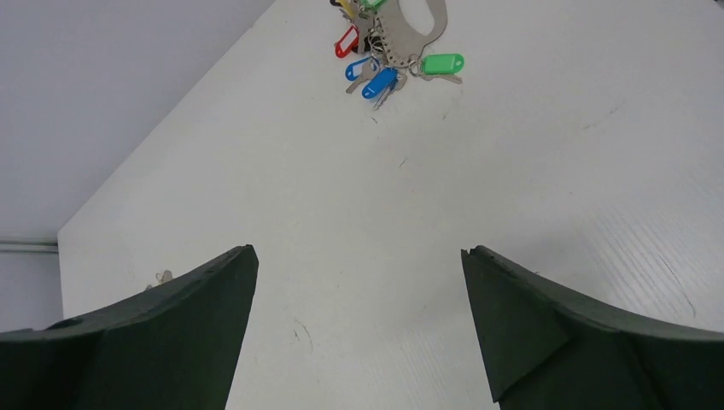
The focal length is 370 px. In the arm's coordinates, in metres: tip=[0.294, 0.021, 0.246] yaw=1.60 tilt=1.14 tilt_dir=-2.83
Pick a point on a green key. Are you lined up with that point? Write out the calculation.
Green key: pixel (438, 63)
Spot straight below the gripper: (491, 265)
Offset right in the image ≈ -0.042 m
Offset up in the image ≈ 0.219 m
Image right, in the arm's axes = (cos(yaw), sin(yaw)) = (cos(1.60), sin(1.60)) = (-0.029, 1.000)
Image up, in the arm's axes = (-sin(yaw), cos(yaw)) = (-1.000, -0.029)
Move = offset right * image right + offset up * image up = -0.042 * (-0.029, 1.000) + 0.219 * (-1.000, -0.029) = (-0.218, -0.048) m
New position = tip + move = (0.294, 0.021) + (-0.218, -0.048) = (0.076, -0.027) m
Distance to move = sqrt((-0.218)^2 + (-0.048)^2) = 0.223 m
Lined up (within 0.02 m)? 0.223 >= 0.02, so no
